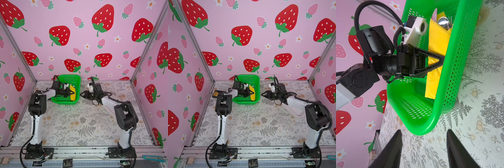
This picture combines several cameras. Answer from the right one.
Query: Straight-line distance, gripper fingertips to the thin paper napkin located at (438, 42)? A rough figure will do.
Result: 19 cm
